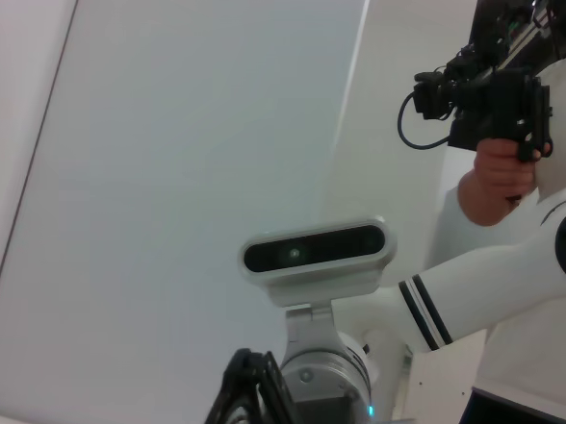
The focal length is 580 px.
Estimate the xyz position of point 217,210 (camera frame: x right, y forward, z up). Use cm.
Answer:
(-8.8, 77.5, 0.3)

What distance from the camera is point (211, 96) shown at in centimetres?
78.8

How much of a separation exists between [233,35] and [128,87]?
0.520ft

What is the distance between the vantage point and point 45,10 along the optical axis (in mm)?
735

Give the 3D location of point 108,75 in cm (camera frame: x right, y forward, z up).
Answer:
(-23.6, 79.1, 18.5)

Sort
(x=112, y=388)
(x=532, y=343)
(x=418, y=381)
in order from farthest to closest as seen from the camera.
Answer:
1. (x=418, y=381)
2. (x=532, y=343)
3. (x=112, y=388)

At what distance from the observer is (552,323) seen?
83.6 cm

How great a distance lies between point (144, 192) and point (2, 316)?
24.5 cm

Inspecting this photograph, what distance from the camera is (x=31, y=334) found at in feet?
2.497

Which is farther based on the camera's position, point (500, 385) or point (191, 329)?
point (500, 385)

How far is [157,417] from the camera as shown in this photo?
747 millimetres

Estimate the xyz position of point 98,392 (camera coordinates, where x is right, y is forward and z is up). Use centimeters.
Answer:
(-23.5, 75.1, -23.2)

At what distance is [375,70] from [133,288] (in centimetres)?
132.2

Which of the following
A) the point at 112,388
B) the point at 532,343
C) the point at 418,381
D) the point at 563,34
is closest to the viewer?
the point at 112,388

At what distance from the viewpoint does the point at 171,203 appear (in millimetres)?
776

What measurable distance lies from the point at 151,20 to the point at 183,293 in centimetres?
37.3

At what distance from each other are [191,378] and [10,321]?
0.248m

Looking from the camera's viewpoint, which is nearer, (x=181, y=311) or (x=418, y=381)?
(x=181, y=311)

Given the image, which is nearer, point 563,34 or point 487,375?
point 487,375

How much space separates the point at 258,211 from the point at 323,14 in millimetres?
281

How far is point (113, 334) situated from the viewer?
0.760 m

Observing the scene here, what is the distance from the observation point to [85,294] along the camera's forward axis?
0.766 meters

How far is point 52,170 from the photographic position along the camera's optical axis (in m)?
0.782
